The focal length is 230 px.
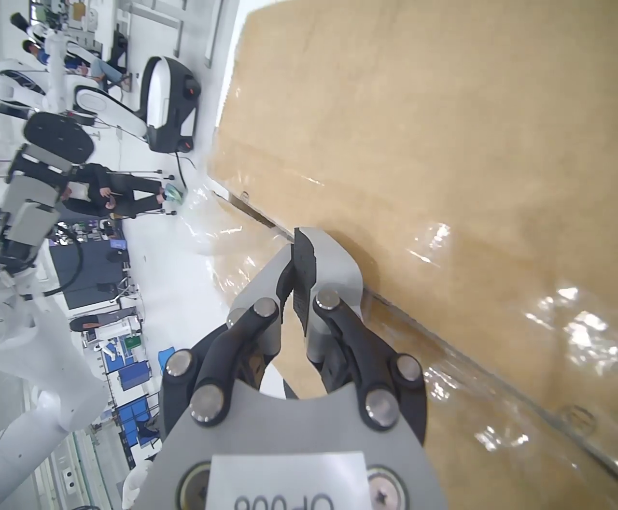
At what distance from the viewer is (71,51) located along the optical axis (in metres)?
2.582

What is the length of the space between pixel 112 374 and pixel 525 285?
5881 millimetres

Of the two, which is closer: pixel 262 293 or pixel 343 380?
pixel 343 380

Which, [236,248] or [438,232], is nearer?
[438,232]

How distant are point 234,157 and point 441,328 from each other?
15.3 centimetres

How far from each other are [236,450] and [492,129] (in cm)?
10.8

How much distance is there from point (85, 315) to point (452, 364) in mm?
5547

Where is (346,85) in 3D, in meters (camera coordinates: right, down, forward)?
(0.019, -0.069, 0.096)

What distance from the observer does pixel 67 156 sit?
21.9cm

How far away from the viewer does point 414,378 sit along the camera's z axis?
6.2 cm

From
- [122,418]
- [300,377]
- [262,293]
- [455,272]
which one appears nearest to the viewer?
[455,272]

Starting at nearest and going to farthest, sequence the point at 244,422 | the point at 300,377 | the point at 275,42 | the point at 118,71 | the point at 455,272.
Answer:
1. the point at 244,422
2. the point at 455,272
3. the point at 275,42
4. the point at 300,377
5. the point at 118,71

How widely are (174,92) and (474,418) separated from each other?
210.6 centimetres

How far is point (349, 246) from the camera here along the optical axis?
0.339 ft

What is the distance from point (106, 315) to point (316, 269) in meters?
5.399

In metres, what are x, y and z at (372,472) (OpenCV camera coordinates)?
(0.015, 0.048, 0.045)

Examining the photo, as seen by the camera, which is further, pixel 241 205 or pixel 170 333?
pixel 170 333

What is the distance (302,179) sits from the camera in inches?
4.65

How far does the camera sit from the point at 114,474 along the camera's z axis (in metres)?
3.632

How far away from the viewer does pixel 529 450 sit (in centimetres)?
6.5

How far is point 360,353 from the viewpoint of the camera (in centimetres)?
6.5

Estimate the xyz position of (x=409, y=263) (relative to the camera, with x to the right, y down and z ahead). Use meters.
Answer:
(0.040, 0.007, 0.085)

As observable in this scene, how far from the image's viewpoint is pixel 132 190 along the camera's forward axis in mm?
2025
